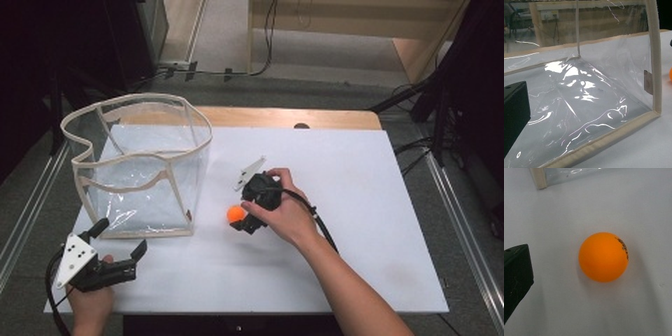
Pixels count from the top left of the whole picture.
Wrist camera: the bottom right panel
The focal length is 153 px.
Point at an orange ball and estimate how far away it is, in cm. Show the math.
Pixel: (604, 256)
Edges: (578, 257), (628, 257)
Size in the image = 628 - 578 = 50 px
True size ≈ 3.8 cm
Depth = focal length × true size / size in the image = 153 × 3.8 / 50 = 11.6 cm
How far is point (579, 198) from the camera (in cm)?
16.3
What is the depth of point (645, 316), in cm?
13.1
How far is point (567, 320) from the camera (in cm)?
13.2
